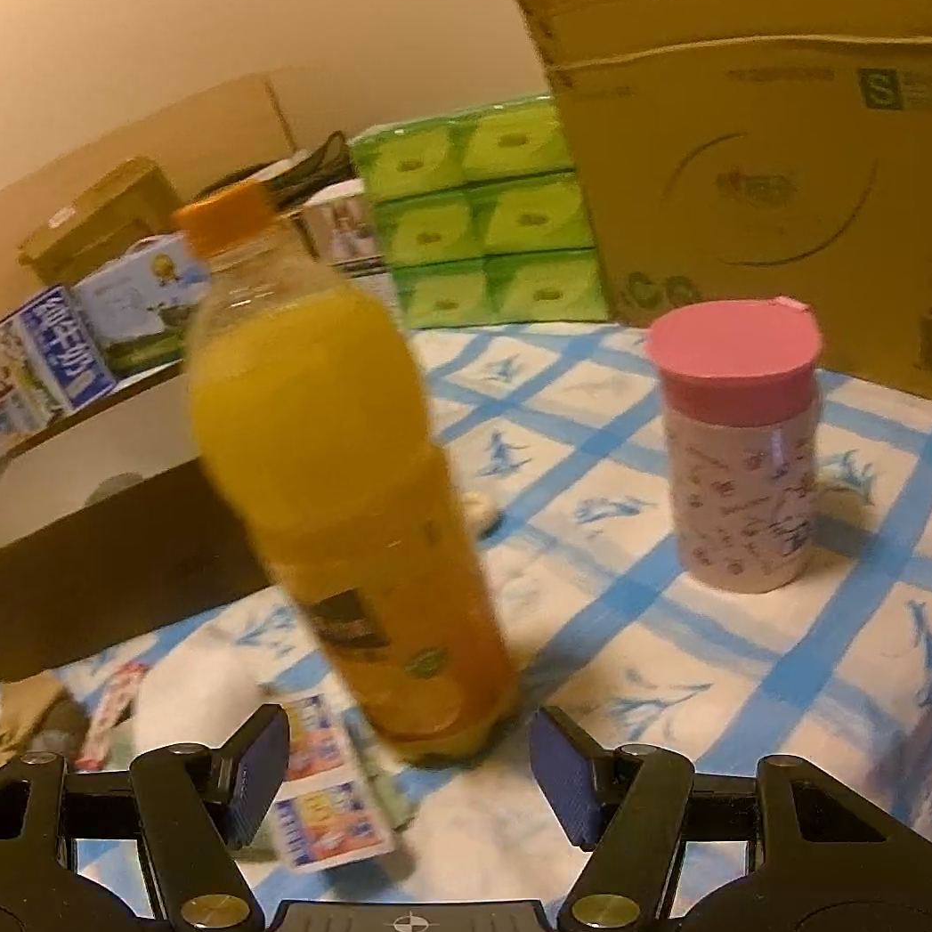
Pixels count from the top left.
- object width the orange juice bottle (mm): 81
- camera range to the pink-lidded cup (mm): 284
